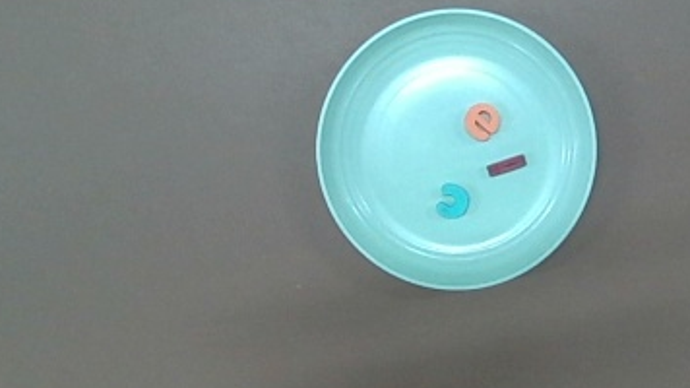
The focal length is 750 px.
width of the blue plate at column 409, row 144 (millimeters)? No need to be exact. Return JSON. -> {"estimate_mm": 196}
Estimate how far from the lens the blue plate at column 409, row 144 is. I need it in millimeters. No need to be exact. Return JSON. -> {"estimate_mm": 547}
